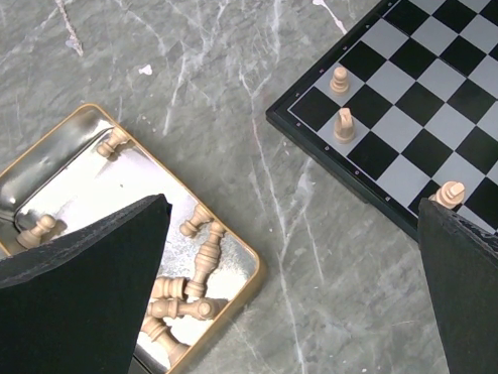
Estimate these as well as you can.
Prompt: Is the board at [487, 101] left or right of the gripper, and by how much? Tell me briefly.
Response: For the board at [487, 101]: 6.2 inches to the right.

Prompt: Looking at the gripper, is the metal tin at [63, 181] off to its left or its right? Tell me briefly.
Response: left

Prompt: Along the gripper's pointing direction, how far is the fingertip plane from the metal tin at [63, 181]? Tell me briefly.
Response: 5.1 inches forward.

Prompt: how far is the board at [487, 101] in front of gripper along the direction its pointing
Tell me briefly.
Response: 7.6 inches along the approach axis.

